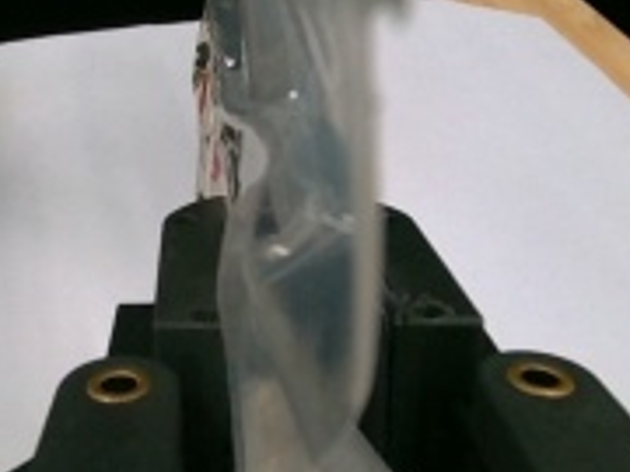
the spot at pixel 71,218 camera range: 44.8 centimetres
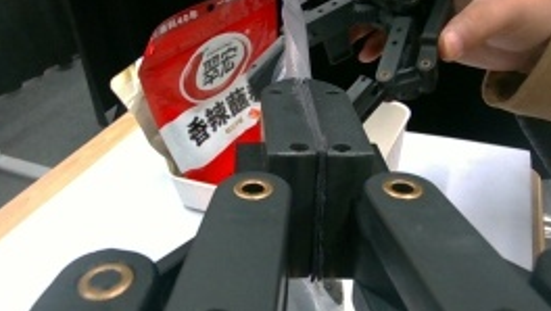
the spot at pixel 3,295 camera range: 41.9 centimetres
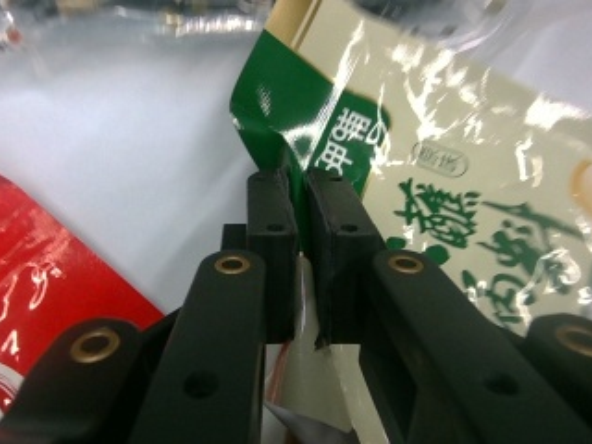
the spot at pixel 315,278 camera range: 9.2 centimetres
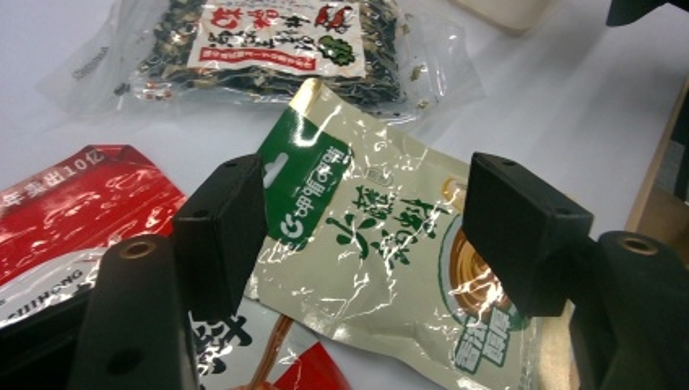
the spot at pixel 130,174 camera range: 18.8 centimetres
